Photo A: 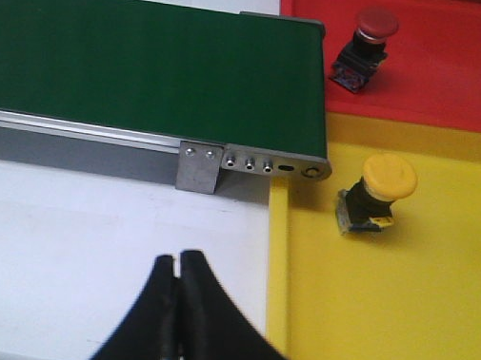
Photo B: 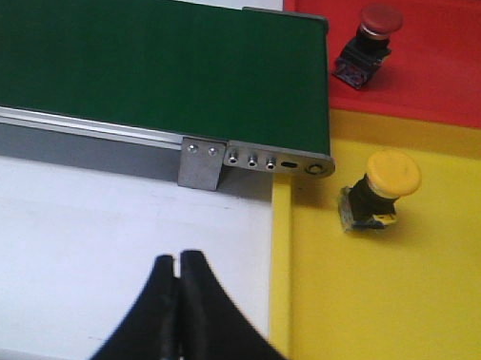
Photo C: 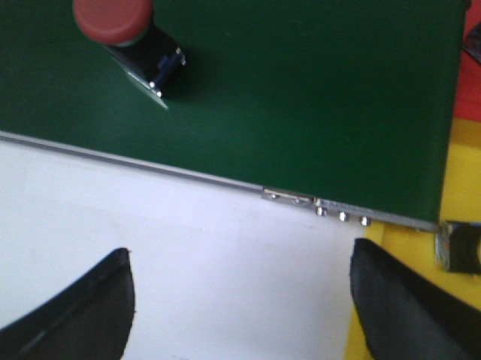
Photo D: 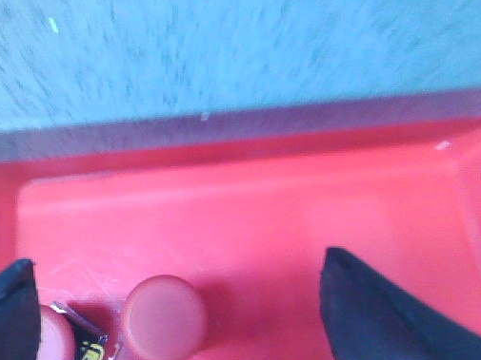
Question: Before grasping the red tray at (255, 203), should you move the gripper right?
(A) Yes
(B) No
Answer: A

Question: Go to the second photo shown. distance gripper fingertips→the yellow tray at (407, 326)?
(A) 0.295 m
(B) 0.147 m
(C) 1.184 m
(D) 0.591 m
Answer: A

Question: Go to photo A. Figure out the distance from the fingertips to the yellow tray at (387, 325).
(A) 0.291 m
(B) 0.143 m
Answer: A

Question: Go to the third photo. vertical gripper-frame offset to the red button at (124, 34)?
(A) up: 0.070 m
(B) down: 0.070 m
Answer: A

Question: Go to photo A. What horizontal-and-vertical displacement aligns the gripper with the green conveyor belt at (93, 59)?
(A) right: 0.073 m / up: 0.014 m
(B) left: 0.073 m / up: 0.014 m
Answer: B

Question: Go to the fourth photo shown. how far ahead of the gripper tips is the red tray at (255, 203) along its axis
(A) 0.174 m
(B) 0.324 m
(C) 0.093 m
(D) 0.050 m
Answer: A

